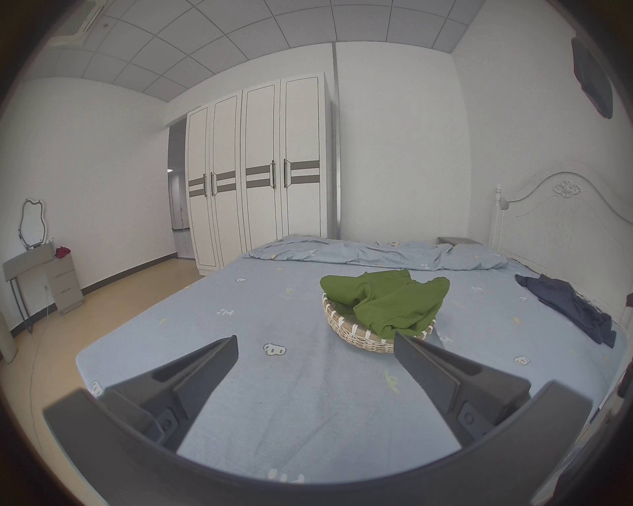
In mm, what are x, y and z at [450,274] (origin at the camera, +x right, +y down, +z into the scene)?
(662, 104, 706)

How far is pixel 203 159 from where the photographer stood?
1.453m

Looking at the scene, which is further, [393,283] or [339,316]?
[393,283]

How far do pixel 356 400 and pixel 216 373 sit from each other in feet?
0.892

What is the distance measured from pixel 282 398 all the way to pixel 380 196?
187.0cm

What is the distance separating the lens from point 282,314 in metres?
0.478

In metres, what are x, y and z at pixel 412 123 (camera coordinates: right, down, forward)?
(1.048, -1.413, 1.423)

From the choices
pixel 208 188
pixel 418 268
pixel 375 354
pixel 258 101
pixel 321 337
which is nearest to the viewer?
pixel 375 354

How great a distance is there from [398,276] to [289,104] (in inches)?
62.66

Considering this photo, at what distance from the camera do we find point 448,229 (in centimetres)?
163.7

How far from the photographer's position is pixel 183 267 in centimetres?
225.6

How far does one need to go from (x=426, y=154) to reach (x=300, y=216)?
1.521m

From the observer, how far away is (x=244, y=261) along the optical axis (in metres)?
0.956

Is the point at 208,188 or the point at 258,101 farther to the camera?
the point at 208,188

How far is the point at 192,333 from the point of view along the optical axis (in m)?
0.366

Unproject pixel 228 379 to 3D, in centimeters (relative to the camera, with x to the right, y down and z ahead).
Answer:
(-16.6, 24.0, 25.6)

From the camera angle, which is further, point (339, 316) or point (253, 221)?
point (253, 221)

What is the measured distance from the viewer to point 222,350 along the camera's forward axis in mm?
73

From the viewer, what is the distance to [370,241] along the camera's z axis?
184.8 centimetres

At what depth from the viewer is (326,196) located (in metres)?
1.355

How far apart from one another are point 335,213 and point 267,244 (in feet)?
3.027

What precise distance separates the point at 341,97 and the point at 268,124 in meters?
0.957

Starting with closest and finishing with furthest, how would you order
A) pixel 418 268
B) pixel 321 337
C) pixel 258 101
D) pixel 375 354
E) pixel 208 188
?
pixel 375 354
pixel 321 337
pixel 418 268
pixel 258 101
pixel 208 188
